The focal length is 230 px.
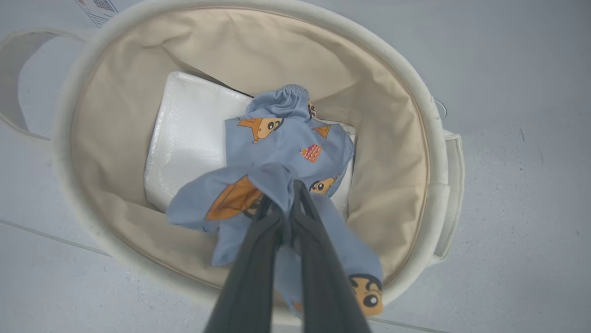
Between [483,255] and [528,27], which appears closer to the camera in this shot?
[528,27]

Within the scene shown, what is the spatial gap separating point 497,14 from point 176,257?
31.1 cm

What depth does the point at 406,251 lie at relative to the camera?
0.558 ft

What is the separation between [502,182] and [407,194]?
1.584ft

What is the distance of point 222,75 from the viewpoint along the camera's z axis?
0.281 metres

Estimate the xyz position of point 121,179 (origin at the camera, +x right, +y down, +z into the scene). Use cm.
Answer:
(-17.3, 1.8, 22.2)

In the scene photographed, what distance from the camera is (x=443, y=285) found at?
1.367 feet

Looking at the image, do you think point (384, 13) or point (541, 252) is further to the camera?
point (541, 252)

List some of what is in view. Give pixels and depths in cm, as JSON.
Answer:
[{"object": "clothes", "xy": [281, 143], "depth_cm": 22.8}, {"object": "basket", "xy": [382, 115], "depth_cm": 23.0}]

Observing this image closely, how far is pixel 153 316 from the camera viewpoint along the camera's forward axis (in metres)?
0.309

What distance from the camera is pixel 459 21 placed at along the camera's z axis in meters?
0.186

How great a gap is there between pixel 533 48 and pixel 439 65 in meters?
0.075

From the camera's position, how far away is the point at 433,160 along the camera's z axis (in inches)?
7.19

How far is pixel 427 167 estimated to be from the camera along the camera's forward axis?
0.609 feet

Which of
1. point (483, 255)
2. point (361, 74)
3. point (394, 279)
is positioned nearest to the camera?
point (394, 279)

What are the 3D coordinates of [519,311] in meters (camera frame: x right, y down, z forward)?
(0.469, 0.313, 0.442)

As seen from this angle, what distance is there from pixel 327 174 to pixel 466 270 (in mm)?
413

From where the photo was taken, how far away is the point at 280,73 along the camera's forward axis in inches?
10.83
